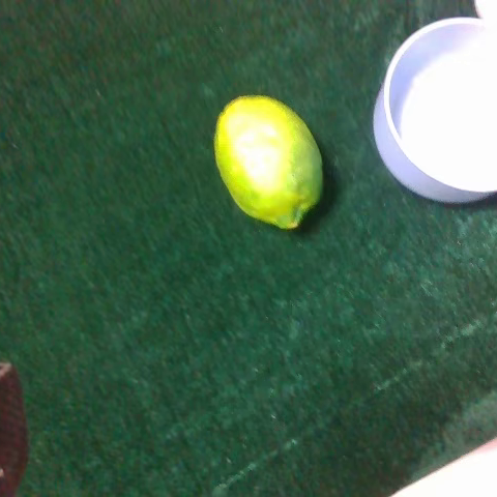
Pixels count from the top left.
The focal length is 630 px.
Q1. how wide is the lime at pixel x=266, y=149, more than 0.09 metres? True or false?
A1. false

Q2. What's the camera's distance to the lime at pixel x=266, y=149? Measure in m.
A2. 0.368

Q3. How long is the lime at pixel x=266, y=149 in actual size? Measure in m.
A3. 0.087

